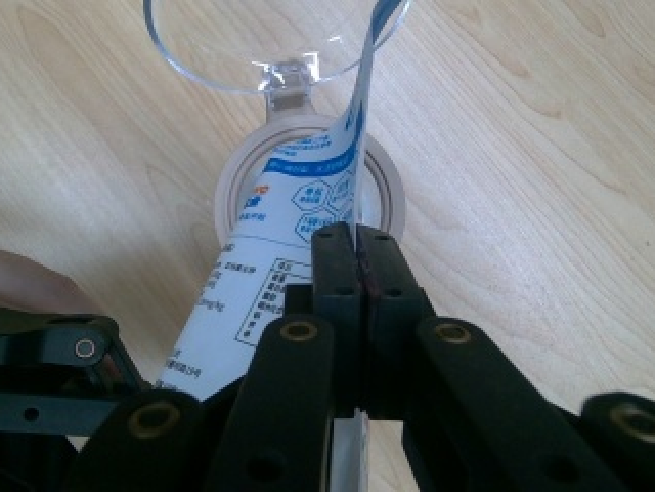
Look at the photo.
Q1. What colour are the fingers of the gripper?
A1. Black

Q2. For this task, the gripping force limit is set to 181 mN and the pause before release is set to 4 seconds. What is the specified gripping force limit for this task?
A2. 181 mN

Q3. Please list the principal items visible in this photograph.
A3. Gripper, printed packet, round container, clear lid, wooden surface

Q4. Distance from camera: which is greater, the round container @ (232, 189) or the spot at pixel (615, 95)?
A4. the spot at pixel (615, 95)

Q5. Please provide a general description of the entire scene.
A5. A black gripper holds a white packet with blue printing above a round, beige-rimmed container. The container's transparent lid is open, and everything rests on or above a light wood-grain surface.

